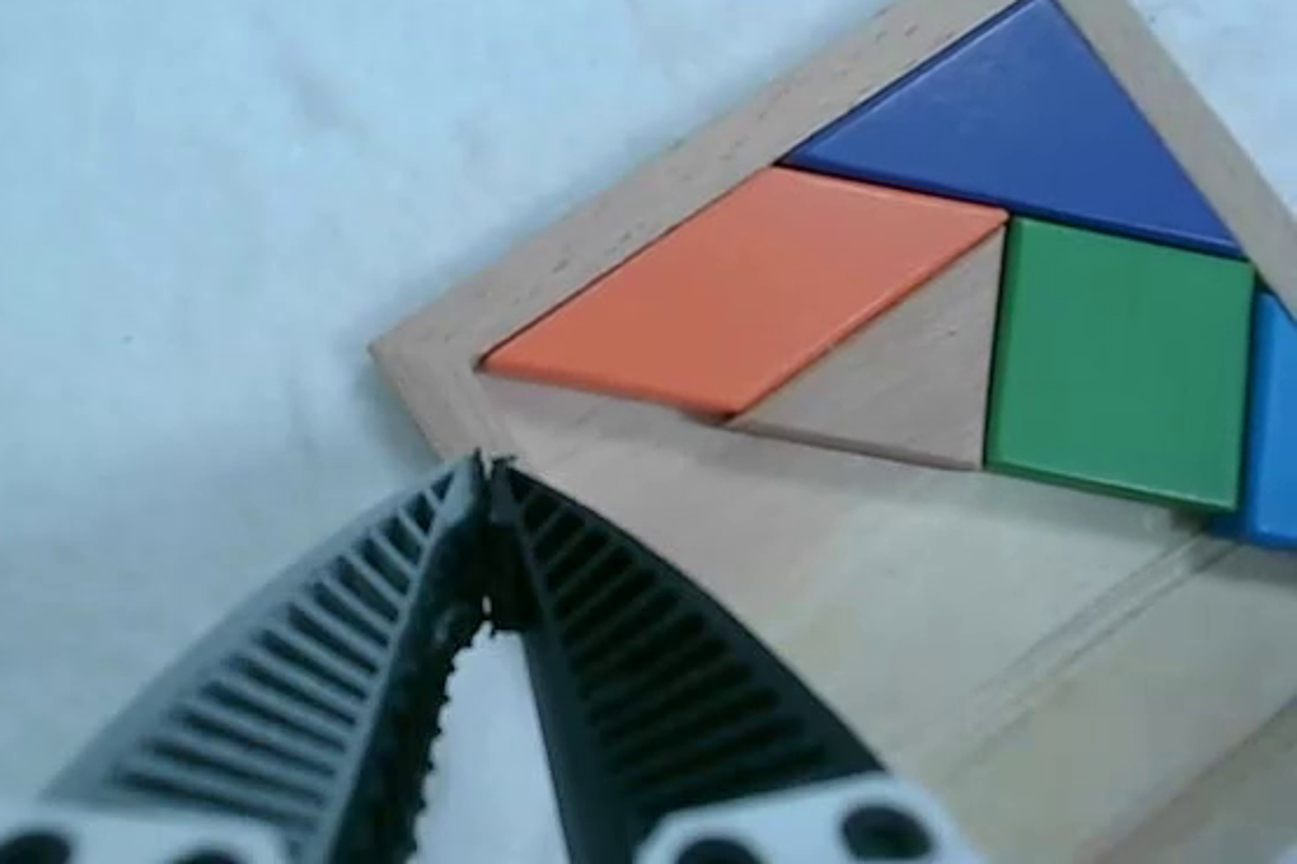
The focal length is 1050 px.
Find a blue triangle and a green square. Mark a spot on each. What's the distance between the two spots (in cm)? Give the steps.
Blue triangle: at (1012, 120), depth: about 14.9 cm
Green square: at (1122, 336), depth: about 14.3 cm
Offset across the image: about 3.2 cm
Depth offset = 14.9 - 14.3 = 0.6 cm
Distance = sqrt(offset across the image^2 + depth offset^2) = sqrt(3.2^2 + 0.6^2) = 3.3 cm
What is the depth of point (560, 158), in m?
0.15
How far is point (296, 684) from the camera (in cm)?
9.1
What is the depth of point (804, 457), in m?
0.15
